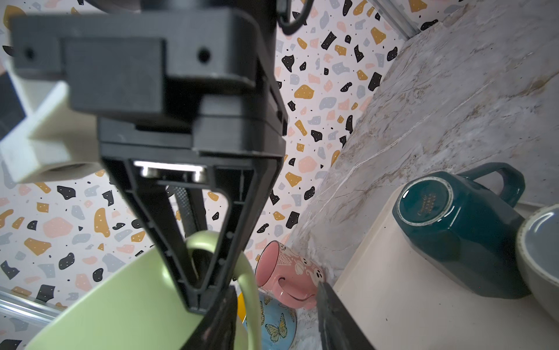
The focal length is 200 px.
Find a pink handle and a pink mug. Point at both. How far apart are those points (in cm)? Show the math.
Pink handle: pixel (282, 295), depth ≈ 31.1 cm
Pink mug: pixel (288, 275), depth ≈ 35.1 cm
Gap in the image plane ≈ 1.7 cm
Depth gap = 35.1 - 31.1 = 4.0 cm
Distance = √(gap in the image plane² + depth gap²) = √(1.7² + 4.0²) = 4.3 cm
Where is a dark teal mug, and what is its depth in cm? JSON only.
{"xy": [458, 222], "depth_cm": 15.0}
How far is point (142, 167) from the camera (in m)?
0.08
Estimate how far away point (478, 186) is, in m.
0.16
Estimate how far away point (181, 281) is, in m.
0.10
